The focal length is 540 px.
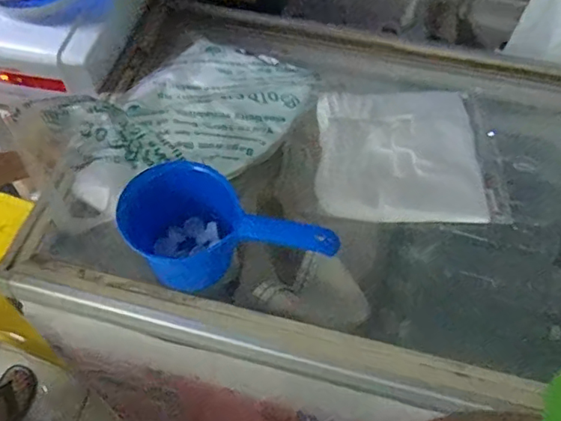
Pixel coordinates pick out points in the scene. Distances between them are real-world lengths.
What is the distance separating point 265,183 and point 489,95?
504 mm

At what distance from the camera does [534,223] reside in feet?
3.695

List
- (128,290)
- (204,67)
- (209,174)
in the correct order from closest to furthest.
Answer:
(209,174), (128,290), (204,67)

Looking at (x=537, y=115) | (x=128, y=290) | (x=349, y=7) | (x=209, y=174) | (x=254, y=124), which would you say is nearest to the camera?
(x=209, y=174)

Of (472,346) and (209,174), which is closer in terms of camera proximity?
(209,174)

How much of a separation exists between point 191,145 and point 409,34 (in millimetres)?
722

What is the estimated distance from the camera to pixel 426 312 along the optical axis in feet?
3.714

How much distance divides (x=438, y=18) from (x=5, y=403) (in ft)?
5.133

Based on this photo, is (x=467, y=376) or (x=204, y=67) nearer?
(x=467, y=376)

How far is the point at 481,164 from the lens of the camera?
0.904m

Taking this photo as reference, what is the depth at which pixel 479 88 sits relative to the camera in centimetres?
111.4

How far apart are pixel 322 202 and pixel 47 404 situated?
50.03 inches

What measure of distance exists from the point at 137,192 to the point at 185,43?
489 mm

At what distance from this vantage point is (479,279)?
1.083 m

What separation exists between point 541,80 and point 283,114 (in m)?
0.530

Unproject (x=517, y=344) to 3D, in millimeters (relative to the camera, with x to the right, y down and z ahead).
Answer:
(461, 262, 1077)

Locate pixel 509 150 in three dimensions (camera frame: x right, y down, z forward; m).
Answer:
(0.467, -0.123, 1.127)

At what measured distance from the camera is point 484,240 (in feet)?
3.655

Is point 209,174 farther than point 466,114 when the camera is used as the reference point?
No

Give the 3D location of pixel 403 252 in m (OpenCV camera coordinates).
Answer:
(0.254, 0.086, 1.136)

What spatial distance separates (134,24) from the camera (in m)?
1.037

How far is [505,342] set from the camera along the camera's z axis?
1.080 metres

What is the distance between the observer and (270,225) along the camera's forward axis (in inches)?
26.08
